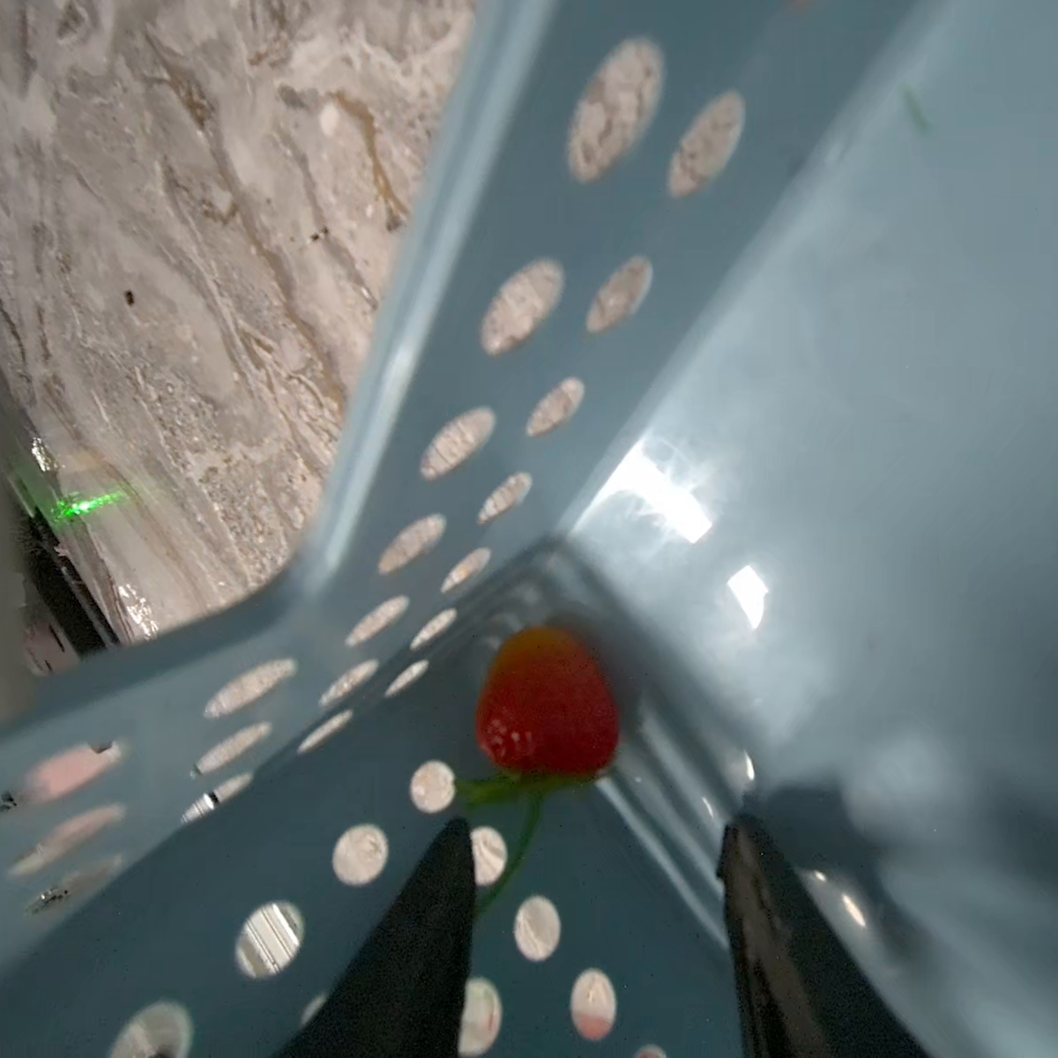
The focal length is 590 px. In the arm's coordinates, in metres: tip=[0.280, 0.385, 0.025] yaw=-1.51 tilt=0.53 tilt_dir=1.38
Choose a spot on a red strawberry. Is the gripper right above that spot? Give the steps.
Red strawberry: pixel (548, 706)
Spot straight below the gripper: (658, 786)
Offset right in the image ≈ -0.013 m
Offset up in the image ≈ 0.021 m
Image right, in the arm's axes = (cos(yaw), sin(yaw)) = (cos(-1.51), sin(-1.51)) = (0.061, -0.998)
Image up, in the arm's axes = (-sin(yaw), cos(yaw)) = (0.998, 0.061)
Move = offset right × image right + offset up × image up = -0.013 × (0.061, -0.998) + 0.021 × (0.998, 0.061) = (0.020, 0.014) m
Target = tip + move = (0.280, 0.385) + (0.020, 0.014) = (0.300, 0.399) m
Length of the move = √(0.020² + 0.014²) = 0.024 m
Lined up (within 0.02 m)? 0.024 ≥ 0.02, so no
